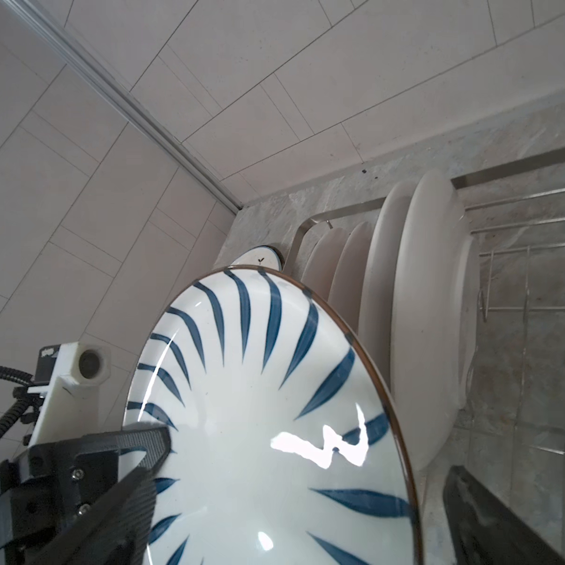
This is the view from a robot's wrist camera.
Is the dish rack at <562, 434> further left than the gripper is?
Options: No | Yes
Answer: No
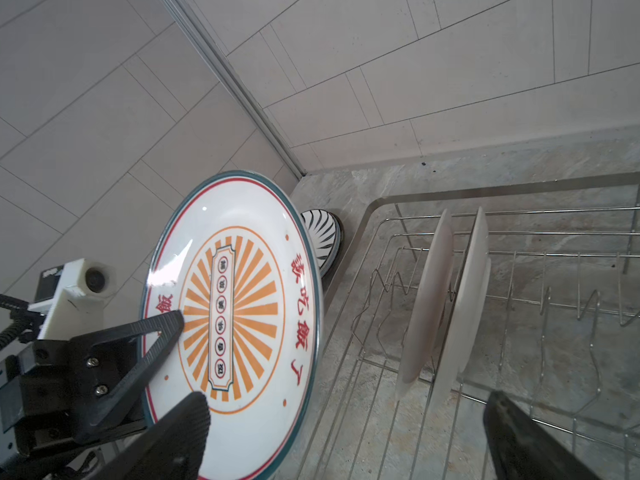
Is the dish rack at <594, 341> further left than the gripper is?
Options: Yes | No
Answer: No
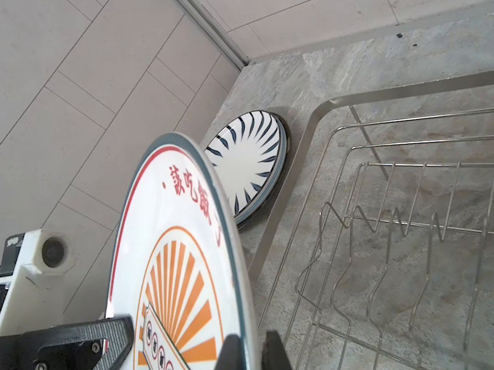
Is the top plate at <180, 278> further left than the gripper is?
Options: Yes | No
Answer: Yes
